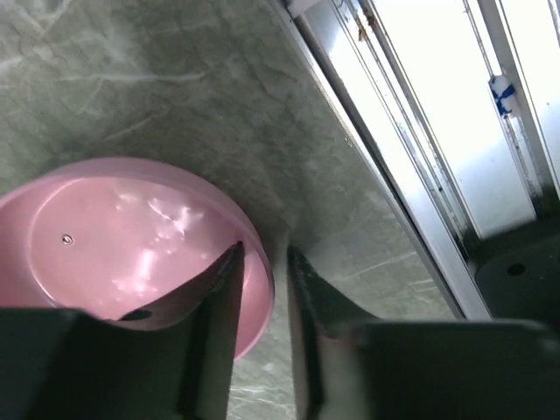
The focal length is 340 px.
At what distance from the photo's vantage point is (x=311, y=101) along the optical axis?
0.117 meters

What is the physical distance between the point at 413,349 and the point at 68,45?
13.8 centimetres

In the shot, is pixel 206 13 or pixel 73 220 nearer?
pixel 206 13

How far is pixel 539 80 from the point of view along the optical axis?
104mm

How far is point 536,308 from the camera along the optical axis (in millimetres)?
142

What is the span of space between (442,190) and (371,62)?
0.179ft

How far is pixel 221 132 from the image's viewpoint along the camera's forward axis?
0.126 meters

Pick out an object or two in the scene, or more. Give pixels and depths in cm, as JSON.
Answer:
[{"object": "pink lid", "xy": [122, 237], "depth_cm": 14.3}]

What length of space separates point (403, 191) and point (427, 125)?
2.6cm

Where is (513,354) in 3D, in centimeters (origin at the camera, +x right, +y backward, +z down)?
(2.2, -3.1, 1.3)

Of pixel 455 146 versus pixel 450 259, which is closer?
pixel 455 146

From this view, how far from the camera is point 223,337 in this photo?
0.101 meters

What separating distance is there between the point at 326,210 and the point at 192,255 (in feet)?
0.203

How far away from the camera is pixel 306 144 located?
0.125m

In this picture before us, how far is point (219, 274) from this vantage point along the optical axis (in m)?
0.106

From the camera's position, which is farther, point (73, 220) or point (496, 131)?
point (73, 220)

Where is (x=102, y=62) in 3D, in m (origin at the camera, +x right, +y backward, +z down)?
(-0.061, -0.117, -0.052)

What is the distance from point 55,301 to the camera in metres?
0.151
